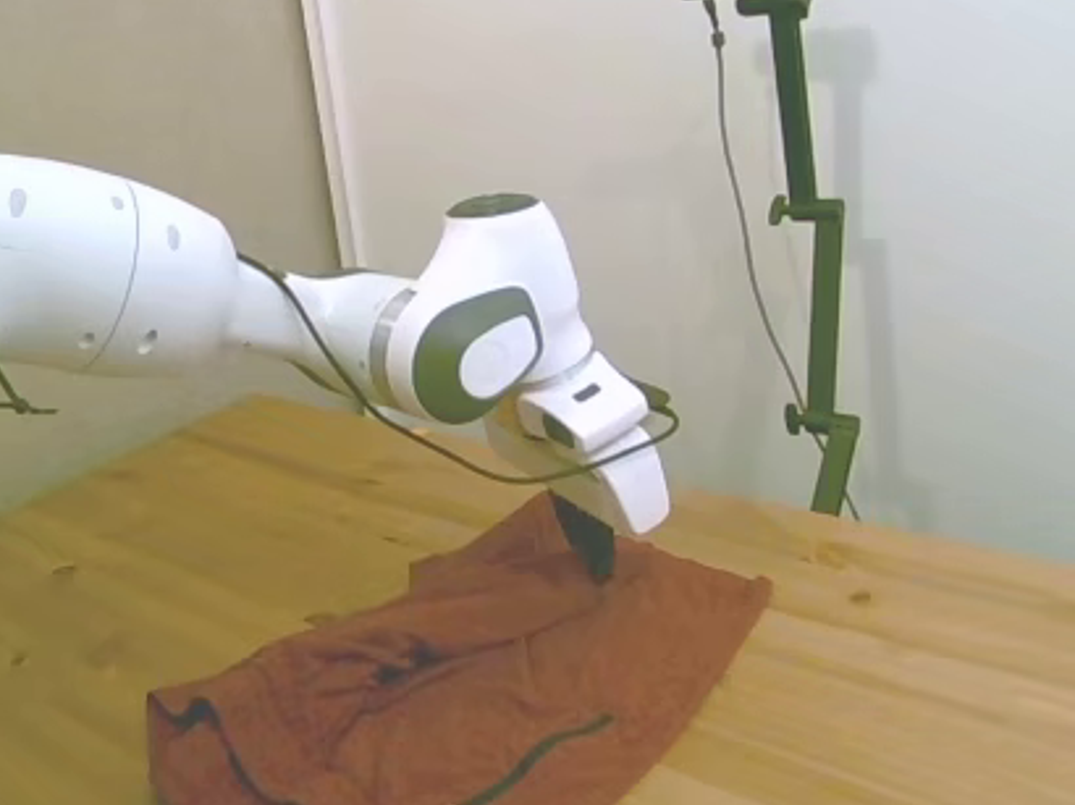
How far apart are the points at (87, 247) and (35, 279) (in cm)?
2.9
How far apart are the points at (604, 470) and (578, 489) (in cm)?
7.2
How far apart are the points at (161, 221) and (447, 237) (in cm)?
24.5
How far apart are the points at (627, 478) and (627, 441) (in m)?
0.026
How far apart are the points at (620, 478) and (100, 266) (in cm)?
40.0
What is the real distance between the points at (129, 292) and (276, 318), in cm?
20.2
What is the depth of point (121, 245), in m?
0.515
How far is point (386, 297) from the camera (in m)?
0.719
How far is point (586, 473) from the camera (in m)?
0.771
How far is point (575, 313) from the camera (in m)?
0.755
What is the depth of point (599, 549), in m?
0.835
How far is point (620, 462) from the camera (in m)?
0.729
